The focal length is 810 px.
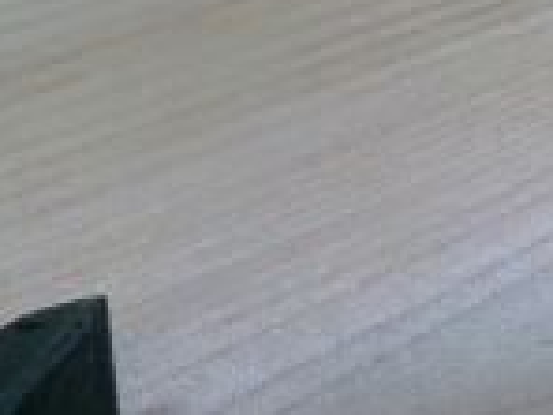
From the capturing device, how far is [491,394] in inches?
4.37

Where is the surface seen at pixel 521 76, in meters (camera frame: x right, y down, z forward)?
(0.043, -0.023, 0.144)

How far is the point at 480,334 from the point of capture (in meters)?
0.116

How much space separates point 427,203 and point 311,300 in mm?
25

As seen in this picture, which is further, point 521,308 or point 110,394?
point 521,308

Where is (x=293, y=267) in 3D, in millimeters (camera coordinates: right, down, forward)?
(3, 9, 124)

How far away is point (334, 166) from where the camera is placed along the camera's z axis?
0.135 m

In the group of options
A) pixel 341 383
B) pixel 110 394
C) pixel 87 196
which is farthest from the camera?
pixel 87 196

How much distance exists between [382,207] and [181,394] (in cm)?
4.3

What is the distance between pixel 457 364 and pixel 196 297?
0.040m

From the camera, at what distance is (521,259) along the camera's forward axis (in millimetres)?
123

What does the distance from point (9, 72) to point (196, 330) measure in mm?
62

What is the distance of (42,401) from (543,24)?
0.115m

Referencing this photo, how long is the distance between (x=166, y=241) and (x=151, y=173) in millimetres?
13

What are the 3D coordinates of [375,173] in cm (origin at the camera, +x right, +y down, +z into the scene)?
(1.6, -0.5, 13.3)

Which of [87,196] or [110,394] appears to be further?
[87,196]

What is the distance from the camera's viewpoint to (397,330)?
11.7cm

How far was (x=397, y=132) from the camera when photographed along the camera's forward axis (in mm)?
138

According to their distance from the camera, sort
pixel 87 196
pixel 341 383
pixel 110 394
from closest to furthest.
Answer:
pixel 110 394, pixel 341 383, pixel 87 196

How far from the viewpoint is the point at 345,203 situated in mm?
131

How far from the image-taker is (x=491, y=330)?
0.116 m

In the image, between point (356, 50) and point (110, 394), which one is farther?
point (356, 50)

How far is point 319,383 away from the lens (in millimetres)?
114
